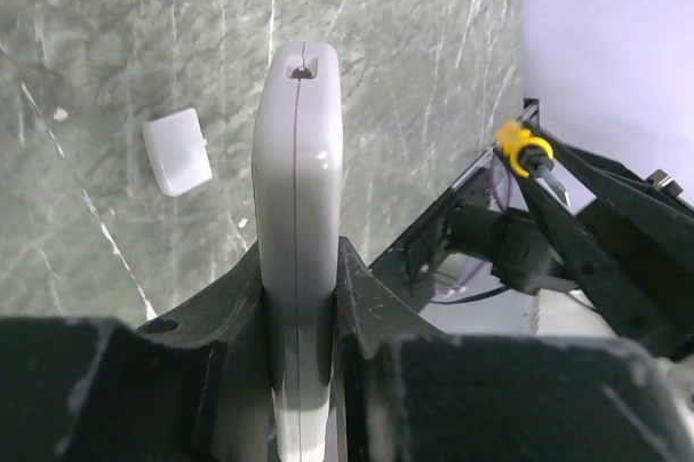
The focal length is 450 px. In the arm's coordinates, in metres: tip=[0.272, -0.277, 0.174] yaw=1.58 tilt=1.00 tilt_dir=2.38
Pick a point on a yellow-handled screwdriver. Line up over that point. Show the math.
Yellow-handled screwdriver: at (529, 153)
Spot straight below the gripper: (112, 176)
Error right in the picture ≈ 0.135 m
Error up in the picture ≈ 0.019 m
Picture right, in the arm's axes = (cos(yaw), sin(yaw)) = (cos(1.58), sin(1.58)) = (-0.009, 1.000)
Picture up, in the arm's axes = (-sin(yaw), cos(yaw)) = (-1.000, -0.009)
Move = error right × picture right + error up × picture up = 0.135 × (-0.009, 1.000) + 0.019 × (-1.000, -0.009) = (-0.020, 0.135) m
Target = tip + move = (0.272, -0.277) + (-0.020, 0.135) = (0.252, -0.142) m
Length of the move = √((-0.020)² + 0.135²) = 0.136 m
Already lined up (within 0.02 m)? 0.136 ≥ 0.02, so no
